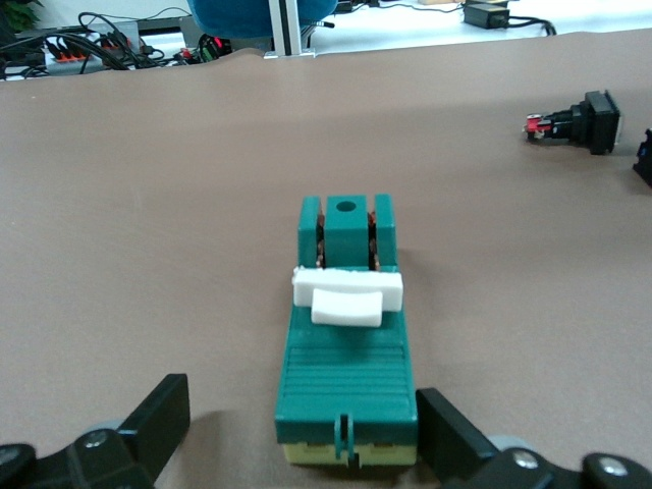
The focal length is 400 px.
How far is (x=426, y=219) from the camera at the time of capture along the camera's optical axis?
0.24 metres

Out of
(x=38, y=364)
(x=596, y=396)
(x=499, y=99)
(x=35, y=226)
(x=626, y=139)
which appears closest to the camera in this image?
(x=596, y=396)

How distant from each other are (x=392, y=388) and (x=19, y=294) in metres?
0.21

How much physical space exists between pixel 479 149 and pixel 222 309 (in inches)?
9.44

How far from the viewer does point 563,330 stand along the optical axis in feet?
0.56

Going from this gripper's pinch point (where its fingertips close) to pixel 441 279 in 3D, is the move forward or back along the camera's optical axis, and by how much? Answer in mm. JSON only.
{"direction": "forward", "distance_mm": 37}

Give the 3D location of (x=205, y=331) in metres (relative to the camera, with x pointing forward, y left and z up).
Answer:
(0.184, 0.058, -0.039)

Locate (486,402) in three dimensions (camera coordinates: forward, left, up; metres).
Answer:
(0.146, -0.059, -0.057)

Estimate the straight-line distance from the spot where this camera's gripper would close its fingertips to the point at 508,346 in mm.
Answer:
88

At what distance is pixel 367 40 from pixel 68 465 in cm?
78.2

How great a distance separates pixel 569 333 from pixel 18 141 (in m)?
0.51

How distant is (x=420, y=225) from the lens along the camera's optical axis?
24.0 cm

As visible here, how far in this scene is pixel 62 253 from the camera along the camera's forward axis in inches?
9.55

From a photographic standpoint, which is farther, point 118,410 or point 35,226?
point 35,226

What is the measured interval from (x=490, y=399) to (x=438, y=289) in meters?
0.06

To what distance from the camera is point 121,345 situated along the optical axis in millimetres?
180

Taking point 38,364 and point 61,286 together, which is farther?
point 61,286

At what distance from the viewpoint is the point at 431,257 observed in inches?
8.46

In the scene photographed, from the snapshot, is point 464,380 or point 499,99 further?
point 499,99

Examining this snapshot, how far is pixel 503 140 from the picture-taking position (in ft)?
1.08

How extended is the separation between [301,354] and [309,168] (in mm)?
202

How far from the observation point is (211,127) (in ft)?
1.31

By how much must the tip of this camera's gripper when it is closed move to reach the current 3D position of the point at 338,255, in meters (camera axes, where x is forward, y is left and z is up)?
(0.000, -0.014, 0.060)

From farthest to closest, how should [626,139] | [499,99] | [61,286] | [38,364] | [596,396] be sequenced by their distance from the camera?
[499,99] > [626,139] > [61,286] > [38,364] > [596,396]

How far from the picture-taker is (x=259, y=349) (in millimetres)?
173

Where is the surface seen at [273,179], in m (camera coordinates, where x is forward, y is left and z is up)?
(0.300, 0.042, 0.052)

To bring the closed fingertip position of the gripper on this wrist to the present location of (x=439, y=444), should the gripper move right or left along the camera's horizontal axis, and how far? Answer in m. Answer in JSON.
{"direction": "right", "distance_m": 0.044}
